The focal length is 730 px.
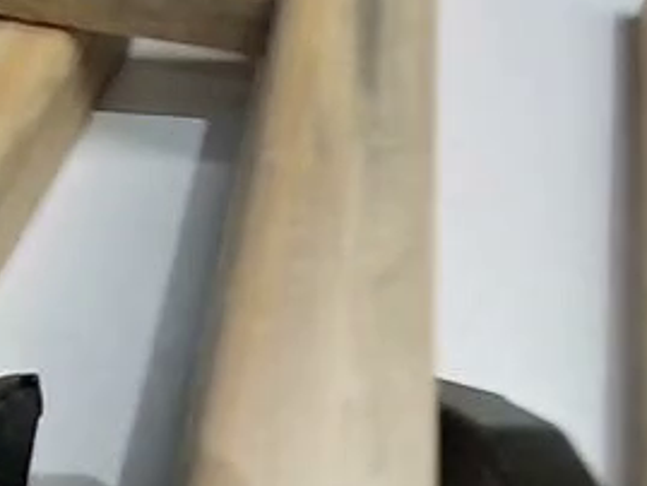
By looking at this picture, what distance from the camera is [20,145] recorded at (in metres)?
0.118

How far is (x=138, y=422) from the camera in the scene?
0.355ft

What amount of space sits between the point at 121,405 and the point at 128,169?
0.167 feet

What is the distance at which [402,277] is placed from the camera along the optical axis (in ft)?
0.284

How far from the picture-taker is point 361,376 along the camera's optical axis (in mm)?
77

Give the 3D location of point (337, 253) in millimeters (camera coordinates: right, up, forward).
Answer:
(2, -1, 86)

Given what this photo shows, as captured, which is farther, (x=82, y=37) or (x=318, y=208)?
(x=82, y=37)

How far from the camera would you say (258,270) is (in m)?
0.083

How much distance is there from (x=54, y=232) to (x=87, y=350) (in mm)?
26

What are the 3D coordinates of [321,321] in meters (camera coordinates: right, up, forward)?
(0.000, -0.009, 0.080)

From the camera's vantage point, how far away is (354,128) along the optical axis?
99 millimetres

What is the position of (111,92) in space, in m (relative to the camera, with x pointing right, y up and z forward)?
(-0.044, 0.031, 0.154)

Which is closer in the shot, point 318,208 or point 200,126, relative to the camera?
point 318,208

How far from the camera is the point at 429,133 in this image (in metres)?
0.103

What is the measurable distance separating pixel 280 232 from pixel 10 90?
0.062 meters

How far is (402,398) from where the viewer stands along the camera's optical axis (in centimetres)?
7.6

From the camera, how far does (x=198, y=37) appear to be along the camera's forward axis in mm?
133

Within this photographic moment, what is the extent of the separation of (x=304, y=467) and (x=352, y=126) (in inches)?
1.89

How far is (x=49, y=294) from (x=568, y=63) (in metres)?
0.121

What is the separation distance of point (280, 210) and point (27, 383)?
4.0 cm
